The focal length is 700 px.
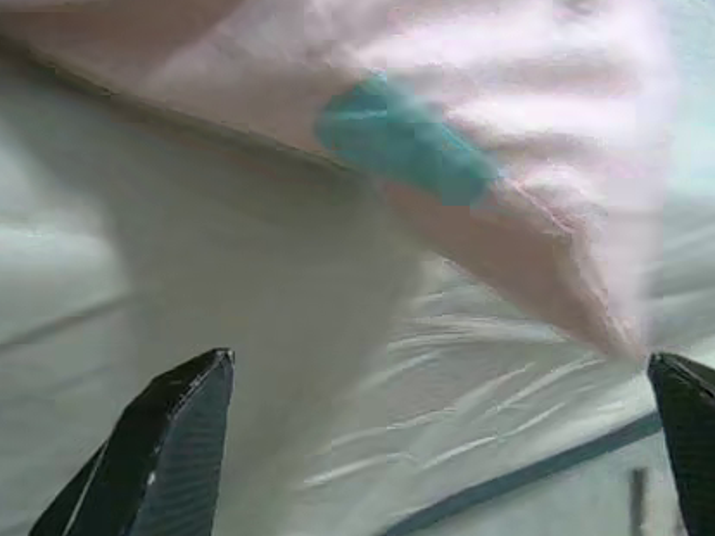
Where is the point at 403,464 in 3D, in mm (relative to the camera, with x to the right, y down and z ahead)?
(21, 88, 313)

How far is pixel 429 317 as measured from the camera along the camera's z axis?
239mm

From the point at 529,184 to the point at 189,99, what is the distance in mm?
75

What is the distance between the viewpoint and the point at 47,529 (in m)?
0.073

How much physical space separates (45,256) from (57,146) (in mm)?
25

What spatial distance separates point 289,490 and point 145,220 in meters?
0.150

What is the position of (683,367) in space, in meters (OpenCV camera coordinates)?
(0.047, 0.014, 0.100)

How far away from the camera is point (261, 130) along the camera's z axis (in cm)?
15.4

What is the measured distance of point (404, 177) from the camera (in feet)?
0.488

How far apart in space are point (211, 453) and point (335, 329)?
12.1 cm

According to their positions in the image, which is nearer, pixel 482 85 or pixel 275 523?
pixel 482 85

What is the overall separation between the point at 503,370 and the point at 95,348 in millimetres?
176

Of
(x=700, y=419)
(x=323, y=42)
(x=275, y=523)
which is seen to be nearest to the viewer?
(x=700, y=419)

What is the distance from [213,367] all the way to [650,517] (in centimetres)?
70.7

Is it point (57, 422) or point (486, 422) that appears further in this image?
point (486, 422)

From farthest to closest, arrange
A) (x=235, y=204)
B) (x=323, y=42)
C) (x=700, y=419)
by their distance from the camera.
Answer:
(x=235, y=204) > (x=323, y=42) > (x=700, y=419)

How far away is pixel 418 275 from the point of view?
221mm

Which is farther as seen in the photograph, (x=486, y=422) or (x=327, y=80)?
(x=486, y=422)

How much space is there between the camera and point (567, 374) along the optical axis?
0.333 metres

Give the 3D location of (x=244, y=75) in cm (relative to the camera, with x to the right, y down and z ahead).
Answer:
(-2.3, -3.8, 14.2)

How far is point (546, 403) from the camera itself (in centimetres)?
34.5

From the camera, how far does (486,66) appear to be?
0.454ft

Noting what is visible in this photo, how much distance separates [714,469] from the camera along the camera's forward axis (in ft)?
0.288
